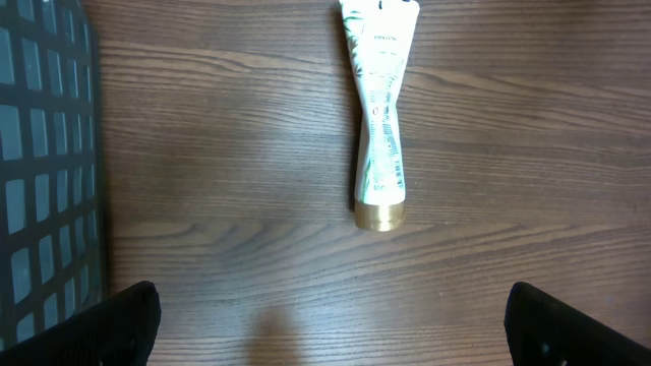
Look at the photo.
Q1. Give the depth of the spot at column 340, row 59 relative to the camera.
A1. Approx. 32.0 centimetres

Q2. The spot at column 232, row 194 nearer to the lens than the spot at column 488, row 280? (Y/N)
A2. Y

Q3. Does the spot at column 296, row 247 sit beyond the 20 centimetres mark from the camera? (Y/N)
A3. Y

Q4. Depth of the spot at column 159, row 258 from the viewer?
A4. Approx. 31.8 centimetres

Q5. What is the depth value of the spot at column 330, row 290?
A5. Approx. 35.1 centimetres

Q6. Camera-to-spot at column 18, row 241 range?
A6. Approx. 16.5 centimetres

